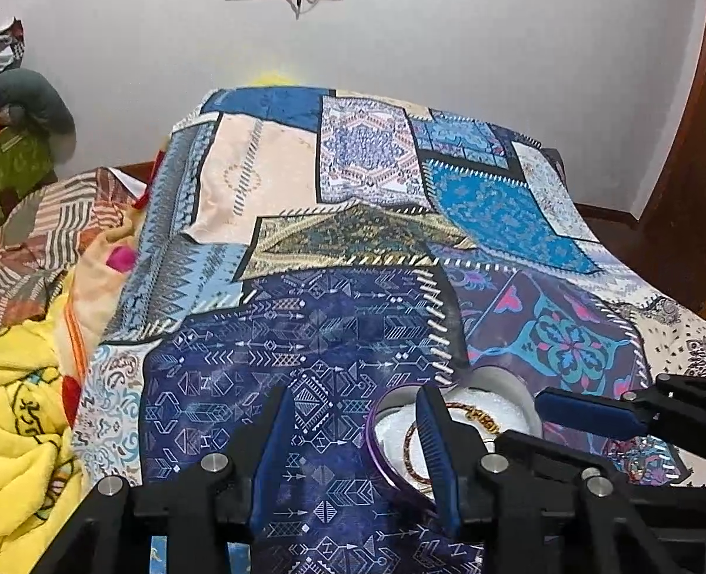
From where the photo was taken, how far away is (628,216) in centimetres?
177.1

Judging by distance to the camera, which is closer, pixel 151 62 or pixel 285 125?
pixel 285 125

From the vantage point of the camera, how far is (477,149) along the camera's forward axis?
63.7cm

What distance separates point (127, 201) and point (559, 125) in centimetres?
172.0

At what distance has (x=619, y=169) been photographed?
1.556 m

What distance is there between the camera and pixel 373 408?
0.174 m

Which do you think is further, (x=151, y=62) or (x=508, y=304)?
(x=151, y=62)

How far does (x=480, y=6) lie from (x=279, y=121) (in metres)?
1.093

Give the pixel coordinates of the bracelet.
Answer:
(469, 410)

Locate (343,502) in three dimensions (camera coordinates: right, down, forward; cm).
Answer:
(-0.5, 11.1, 16.4)

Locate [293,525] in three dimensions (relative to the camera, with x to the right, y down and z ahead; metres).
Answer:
(-0.031, 0.119, 0.151)

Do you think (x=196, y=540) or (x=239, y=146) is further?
(x=239, y=146)

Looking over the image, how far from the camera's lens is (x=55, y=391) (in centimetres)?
25.2

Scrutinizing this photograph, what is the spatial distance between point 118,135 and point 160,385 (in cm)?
145.4

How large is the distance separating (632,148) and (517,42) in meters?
0.973

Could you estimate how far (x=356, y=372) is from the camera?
222 mm

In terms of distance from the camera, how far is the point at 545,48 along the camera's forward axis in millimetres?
1116

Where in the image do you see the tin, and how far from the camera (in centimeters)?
(380, 457), 16.0 centimeters

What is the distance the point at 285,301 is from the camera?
0.800ft
